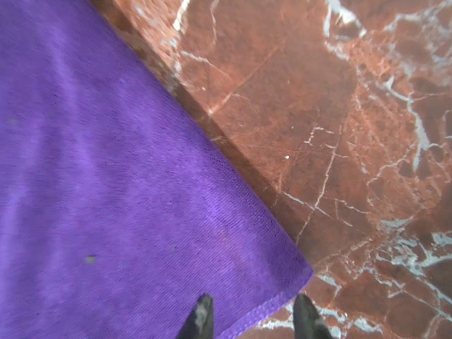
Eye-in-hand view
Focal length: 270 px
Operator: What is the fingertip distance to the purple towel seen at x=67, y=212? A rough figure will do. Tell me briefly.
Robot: About 0.11 meters straight-line.
